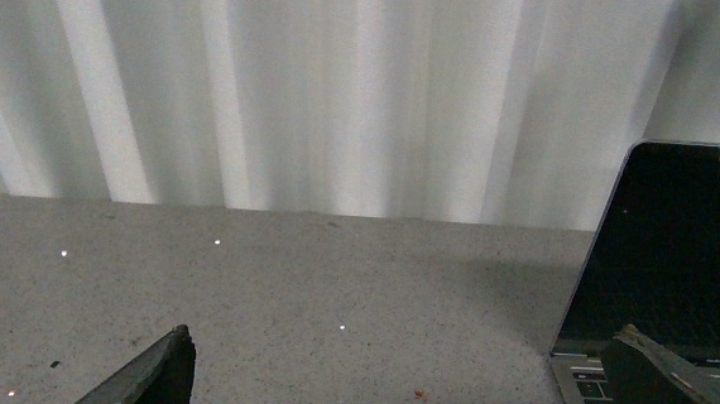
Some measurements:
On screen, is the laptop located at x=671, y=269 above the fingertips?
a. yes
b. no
a
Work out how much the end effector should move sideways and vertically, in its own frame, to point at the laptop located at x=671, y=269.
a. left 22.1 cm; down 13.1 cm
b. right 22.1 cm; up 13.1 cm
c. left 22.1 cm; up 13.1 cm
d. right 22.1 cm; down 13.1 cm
d
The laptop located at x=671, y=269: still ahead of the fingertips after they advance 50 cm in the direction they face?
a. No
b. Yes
a
